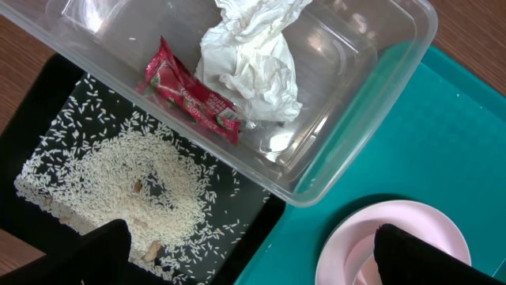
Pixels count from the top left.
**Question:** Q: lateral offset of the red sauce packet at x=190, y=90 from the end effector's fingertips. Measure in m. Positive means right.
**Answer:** -0.063

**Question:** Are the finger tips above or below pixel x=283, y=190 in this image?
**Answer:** Below.

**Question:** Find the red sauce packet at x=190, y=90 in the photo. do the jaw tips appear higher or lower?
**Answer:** Lower.

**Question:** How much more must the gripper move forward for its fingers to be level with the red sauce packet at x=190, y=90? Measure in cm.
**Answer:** 17.9

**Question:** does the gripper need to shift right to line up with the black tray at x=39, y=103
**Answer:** No.

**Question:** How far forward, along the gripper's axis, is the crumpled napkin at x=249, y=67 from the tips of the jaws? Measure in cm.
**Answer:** 18.9

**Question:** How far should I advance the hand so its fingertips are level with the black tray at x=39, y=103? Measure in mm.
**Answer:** 175

